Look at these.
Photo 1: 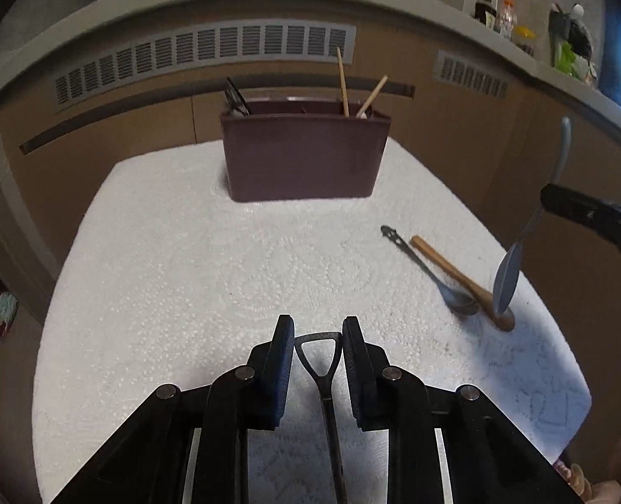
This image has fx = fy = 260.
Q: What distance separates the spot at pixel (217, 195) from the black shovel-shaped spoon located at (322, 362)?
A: The distance is about 9.2 in.
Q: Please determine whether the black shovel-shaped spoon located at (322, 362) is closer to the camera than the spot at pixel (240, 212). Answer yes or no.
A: Yes.
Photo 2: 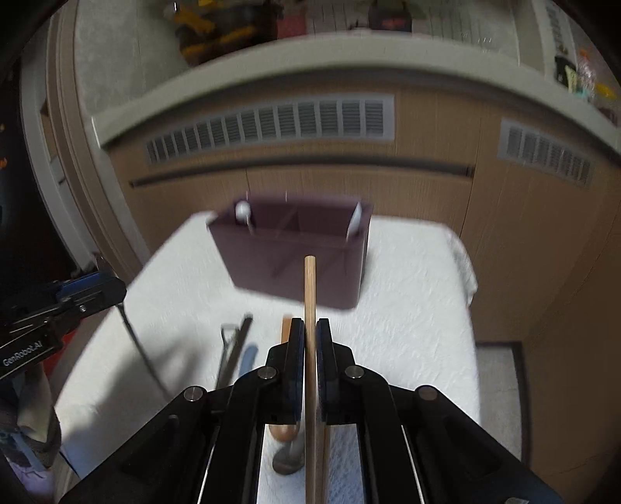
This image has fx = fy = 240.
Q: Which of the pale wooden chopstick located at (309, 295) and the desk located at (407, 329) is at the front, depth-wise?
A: Should be the pale wooden chopstick.
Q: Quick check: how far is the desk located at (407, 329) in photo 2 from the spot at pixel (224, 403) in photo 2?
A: About 9.2 in, straight-line.
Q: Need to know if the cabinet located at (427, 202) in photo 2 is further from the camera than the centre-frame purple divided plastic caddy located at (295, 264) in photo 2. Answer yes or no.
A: Yes.
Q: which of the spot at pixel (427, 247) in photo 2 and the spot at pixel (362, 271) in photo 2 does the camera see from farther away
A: Looks like the spot at pixel (427, 247) in photo 2.
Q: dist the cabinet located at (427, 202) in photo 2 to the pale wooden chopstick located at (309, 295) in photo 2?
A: Roughly 14.6 in in a straight line.
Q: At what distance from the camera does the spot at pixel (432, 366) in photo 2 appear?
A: 8.3 in, roughly.
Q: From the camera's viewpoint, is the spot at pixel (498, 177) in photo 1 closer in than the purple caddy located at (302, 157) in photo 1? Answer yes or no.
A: No.
